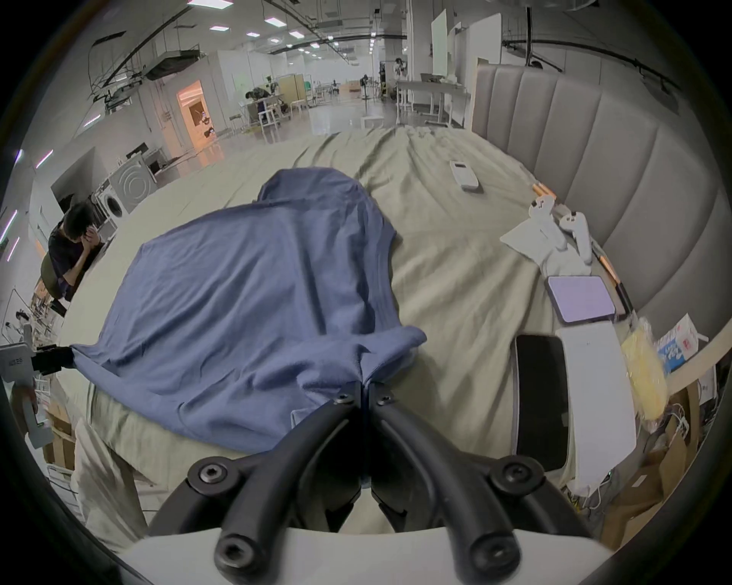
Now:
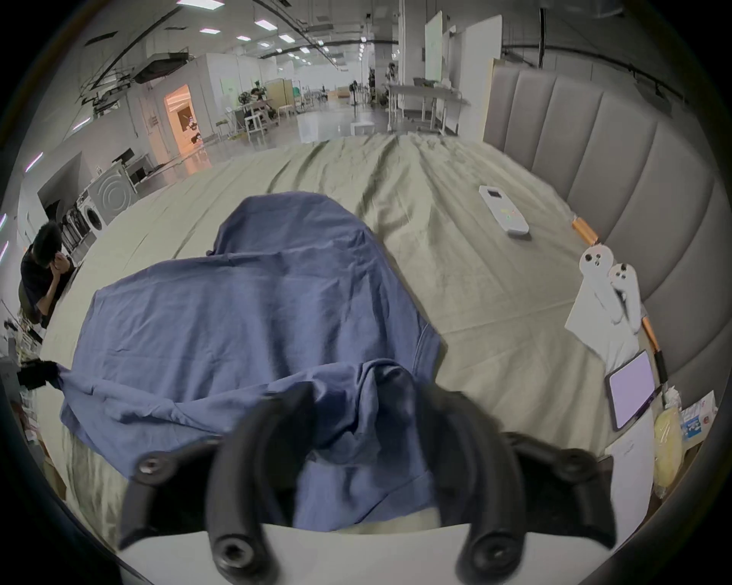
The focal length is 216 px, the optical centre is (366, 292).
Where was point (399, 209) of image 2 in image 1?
[384, 176]
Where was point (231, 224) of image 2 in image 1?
[270, 184]
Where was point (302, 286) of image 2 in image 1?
[317, 214]
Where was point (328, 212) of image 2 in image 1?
[336, 177]
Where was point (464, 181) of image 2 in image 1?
[439, 158]
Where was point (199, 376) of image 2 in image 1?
[246, 262]
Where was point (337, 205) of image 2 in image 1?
[342, 174]
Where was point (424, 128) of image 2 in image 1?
[431, 121]
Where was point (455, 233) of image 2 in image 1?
[420, 188]
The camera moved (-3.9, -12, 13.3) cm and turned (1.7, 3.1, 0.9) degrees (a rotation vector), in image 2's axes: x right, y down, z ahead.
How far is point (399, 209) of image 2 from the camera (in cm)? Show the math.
Match in image 1: (384, 176)
Lens distortion: too large to triangulate
Estimated depth ~ 31.2 cm
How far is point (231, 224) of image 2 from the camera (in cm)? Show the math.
Match in image 1: (270, 184)
Lens distortion: too large to triangulate
Estimated depth ~ 26.6 cm
